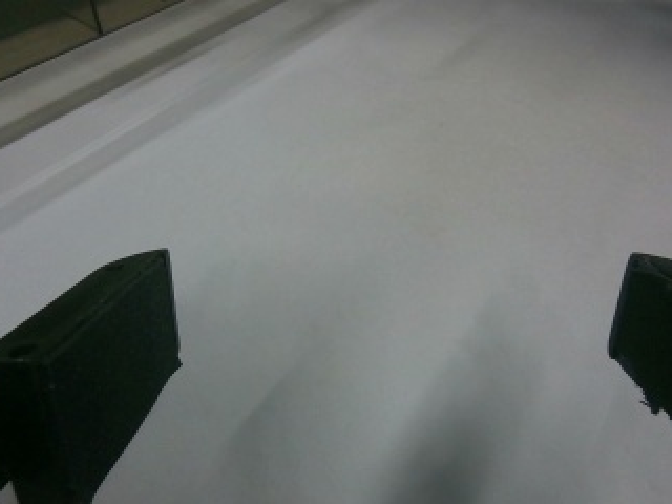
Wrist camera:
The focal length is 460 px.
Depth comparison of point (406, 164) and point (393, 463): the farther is point (406, 164).
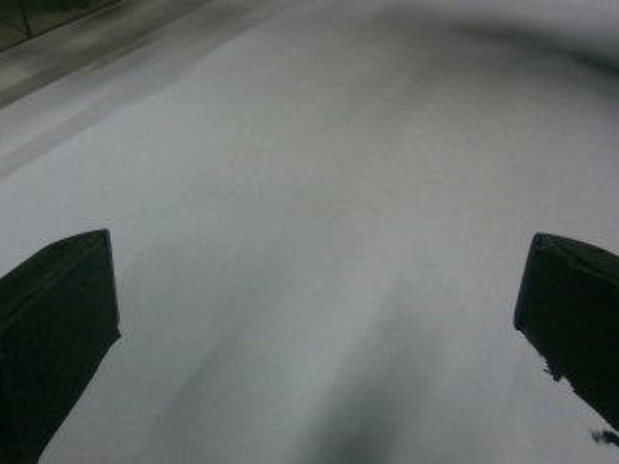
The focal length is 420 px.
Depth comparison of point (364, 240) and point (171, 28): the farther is point (171, 28).
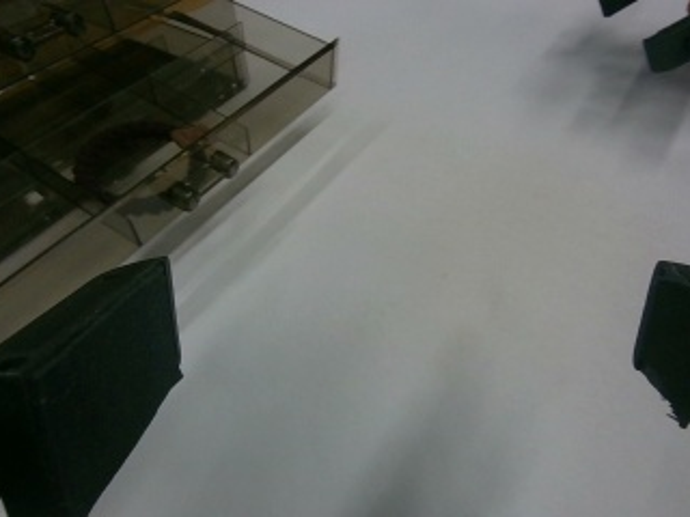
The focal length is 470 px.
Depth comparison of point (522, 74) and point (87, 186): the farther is point (522, 74).
